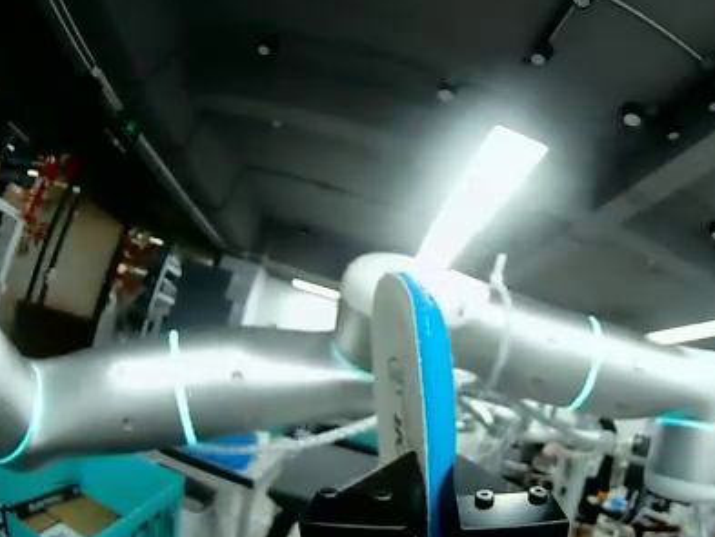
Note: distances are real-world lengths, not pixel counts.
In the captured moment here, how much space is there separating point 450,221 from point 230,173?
2.634m

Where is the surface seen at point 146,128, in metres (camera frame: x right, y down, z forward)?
(-1.957, -1.302, 2.959)

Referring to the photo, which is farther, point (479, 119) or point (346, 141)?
point (346, 141)

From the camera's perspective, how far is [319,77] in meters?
2.356

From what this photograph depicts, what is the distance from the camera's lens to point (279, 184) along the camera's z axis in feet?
12.328

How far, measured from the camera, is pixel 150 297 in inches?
141.85

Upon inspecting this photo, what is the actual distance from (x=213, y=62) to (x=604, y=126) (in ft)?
8.790

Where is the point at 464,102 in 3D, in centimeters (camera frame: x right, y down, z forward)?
(60.3, -102.8, 213.6)

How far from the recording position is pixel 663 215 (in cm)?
215.0

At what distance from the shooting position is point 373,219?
12.108 ft

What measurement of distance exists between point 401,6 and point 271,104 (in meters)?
1.344

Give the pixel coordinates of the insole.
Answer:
(417,401)

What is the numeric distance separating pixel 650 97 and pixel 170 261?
4283 millimetres

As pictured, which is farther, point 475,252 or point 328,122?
point 475,252

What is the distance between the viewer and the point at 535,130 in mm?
2070

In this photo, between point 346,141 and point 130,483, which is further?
point 346,141

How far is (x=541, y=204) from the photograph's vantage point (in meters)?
2.627

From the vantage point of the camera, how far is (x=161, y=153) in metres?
3.314
